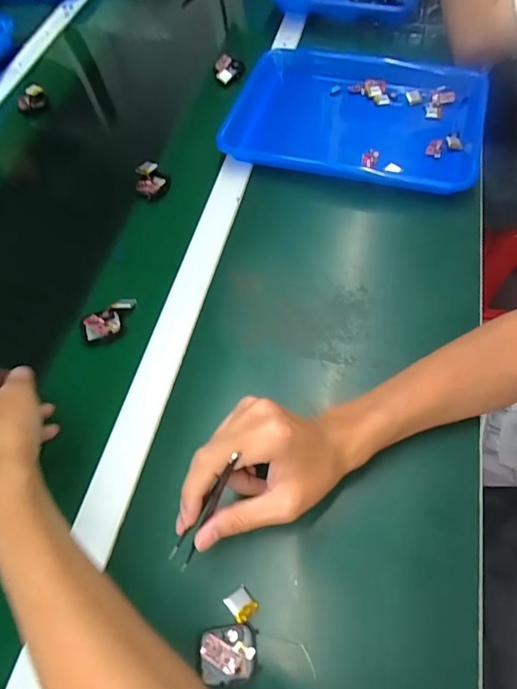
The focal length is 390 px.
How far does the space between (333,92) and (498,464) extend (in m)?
0.750

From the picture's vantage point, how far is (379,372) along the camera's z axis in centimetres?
38.0

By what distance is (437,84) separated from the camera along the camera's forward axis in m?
0.578

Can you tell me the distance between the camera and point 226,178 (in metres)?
0.559

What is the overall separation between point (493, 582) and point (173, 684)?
314mm

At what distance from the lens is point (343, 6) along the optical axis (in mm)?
680

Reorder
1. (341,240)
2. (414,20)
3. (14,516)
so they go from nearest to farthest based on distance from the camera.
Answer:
1. (14,516)
2. (341,240)
3. (414,20)

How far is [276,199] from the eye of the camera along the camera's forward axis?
1.740ft

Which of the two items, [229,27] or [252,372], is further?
[229,27]

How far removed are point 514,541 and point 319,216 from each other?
1.441 feet

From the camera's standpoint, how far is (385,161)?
20.28 inches

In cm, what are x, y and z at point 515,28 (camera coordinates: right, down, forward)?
(36.6, -44.2, 56.4)

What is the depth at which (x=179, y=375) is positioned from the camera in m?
0.406

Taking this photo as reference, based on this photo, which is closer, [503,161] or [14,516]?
[14,516]

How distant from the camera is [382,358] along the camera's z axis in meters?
0.385

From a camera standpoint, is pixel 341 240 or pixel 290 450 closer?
pixel 290 450

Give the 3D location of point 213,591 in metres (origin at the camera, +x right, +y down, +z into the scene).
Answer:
(-0.039, 0.225, 0.340)

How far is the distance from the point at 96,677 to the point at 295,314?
0.330 metres

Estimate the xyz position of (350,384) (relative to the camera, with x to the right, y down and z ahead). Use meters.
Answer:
(0.094, 0.041, 0.382)

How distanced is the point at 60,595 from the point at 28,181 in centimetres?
140.2

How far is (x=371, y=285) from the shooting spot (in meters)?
0.438

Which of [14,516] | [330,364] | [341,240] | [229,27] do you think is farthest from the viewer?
[229,27]

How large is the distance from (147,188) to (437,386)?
440 mm
